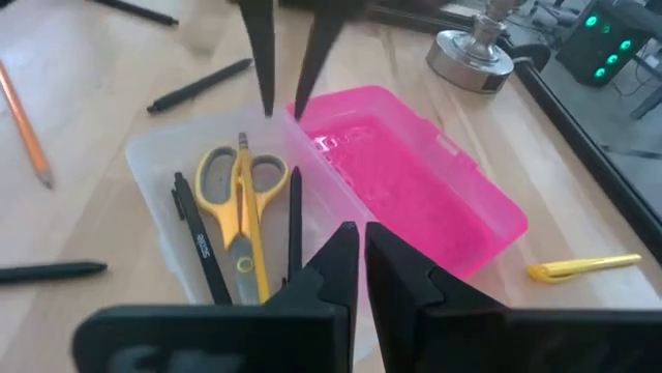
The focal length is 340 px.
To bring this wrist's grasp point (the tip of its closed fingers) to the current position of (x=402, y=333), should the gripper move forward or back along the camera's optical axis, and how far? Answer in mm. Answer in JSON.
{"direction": "back", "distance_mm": 37}

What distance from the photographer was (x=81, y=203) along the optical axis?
24.5 cm

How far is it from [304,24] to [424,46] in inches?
8.04

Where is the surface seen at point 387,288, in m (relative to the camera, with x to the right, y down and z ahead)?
(0.014, 0.025, 0.082)

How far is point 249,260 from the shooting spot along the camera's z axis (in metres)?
0.238

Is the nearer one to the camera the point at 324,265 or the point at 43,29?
the point at 324,265

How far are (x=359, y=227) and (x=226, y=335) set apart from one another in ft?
0.758

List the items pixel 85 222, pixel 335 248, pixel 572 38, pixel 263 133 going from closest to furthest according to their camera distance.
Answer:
pixel 335 248
pixel 85 222
pixel 263 133
pixel 572 38

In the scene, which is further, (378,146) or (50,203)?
(378,146)

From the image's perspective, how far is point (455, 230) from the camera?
1.004 ft

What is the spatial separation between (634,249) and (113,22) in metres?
0.642

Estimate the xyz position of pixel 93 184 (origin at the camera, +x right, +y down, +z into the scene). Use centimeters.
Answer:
(-18.2, -0.1, 25.7)

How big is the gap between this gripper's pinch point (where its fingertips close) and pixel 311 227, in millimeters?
166

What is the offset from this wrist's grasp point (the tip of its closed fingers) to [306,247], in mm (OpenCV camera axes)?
(-29, 28, 152)

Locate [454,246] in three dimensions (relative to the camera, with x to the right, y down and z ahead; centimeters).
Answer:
(11.0, 5.2, 29.6)

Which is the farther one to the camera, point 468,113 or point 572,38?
point 572,38

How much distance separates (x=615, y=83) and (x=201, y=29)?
3884 millimetres

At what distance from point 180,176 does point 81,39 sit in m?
0.243

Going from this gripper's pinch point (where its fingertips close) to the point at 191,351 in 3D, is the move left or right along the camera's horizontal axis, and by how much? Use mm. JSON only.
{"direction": "left", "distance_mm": 25}

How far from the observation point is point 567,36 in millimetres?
3138

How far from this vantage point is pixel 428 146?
1.144 ft

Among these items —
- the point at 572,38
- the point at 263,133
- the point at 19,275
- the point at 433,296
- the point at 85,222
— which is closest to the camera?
the point at 433,296

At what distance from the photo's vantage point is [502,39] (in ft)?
1.948

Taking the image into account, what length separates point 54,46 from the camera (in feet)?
1.162

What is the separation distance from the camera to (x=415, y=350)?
65 millimetres

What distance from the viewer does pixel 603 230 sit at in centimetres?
35.2

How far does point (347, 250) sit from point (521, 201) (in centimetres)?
33.7
